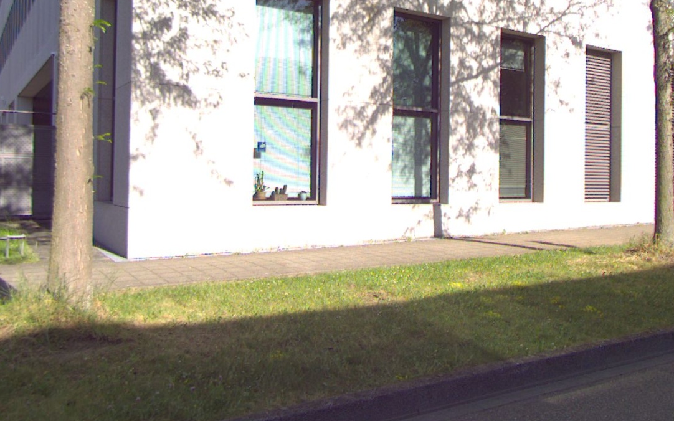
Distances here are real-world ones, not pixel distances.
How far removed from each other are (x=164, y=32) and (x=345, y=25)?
3.49 metres

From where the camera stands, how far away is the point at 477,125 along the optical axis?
13384 millimetres

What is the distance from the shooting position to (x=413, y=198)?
41.3 feet

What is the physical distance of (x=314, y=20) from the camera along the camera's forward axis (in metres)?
11.4

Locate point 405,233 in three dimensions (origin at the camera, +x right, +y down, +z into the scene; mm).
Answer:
(1334, 428, 12172)

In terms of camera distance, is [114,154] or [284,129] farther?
[284,129]

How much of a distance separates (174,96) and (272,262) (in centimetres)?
328

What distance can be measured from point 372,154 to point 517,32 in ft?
17.4

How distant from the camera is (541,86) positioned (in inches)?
573

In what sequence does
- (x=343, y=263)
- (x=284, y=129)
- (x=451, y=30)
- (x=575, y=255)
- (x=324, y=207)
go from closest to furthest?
(x=343, y=263) < (x=575, y=255) < (x=324, y=207) < (x=451, y=30) < (x=284, y=129)

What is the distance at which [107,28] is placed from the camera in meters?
11.6

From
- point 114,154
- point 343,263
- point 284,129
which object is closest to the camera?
point 343,263

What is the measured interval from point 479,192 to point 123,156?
7628 mm

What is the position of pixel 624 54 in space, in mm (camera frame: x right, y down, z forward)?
(7583, -3963, 16133)

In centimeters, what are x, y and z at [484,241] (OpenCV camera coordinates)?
(261, 52, 1096)

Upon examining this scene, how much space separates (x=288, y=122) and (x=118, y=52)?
120 feet

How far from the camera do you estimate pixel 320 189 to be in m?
11.5

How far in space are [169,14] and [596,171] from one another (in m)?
11.7

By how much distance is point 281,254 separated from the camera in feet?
30.1

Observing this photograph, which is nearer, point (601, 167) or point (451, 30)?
point (451, 30)

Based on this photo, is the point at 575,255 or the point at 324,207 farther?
the point at 324,207

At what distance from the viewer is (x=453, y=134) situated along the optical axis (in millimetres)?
13030

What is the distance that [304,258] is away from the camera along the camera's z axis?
8926mm
